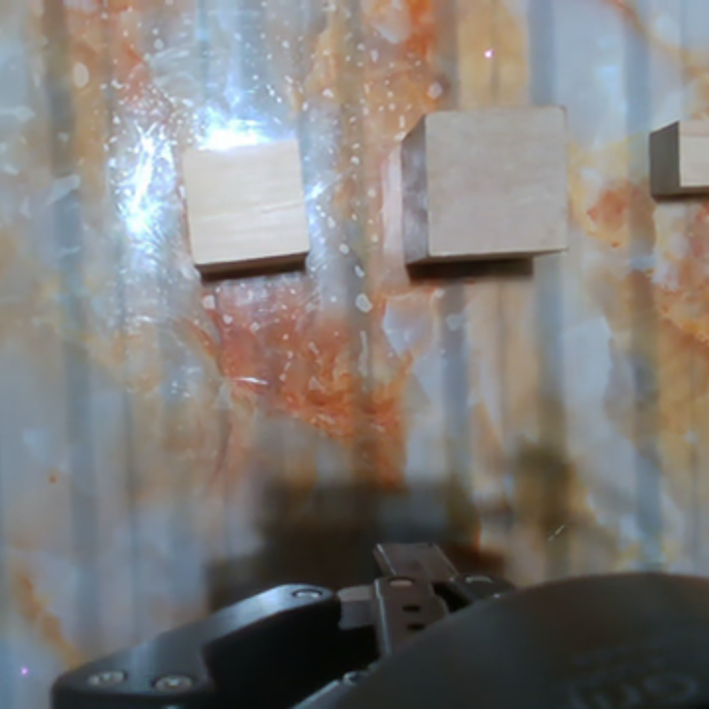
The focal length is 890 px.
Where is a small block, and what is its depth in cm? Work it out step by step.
Position in the image: (698, 156)
Edge pixels: (695, 120), (700, 193)
Span in the image = √((700 - 695)² + (193 - 120)²) = 73 px
True span ≈ 3.2 cm
Depth = focal length · true span / span in the image = 890 · 3.2 / 73 = 39.0 cm
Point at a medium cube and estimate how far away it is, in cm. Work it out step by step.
Position in the image: (247, 203)
Edge pixels: (239, 146), (251, 266)
Span in the image = √((251 - 239)² + (266 - 146)²) = 121 px
True span ≈ 5.0 cm
Depth = focal length · true span / span in the image = 890 · 5.0 / 121 = 36.8 cm
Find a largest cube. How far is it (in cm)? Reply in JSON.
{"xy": [481, 186], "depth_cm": 36.2}
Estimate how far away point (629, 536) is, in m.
0.432
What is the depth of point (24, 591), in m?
0.431
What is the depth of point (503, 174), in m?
0.362
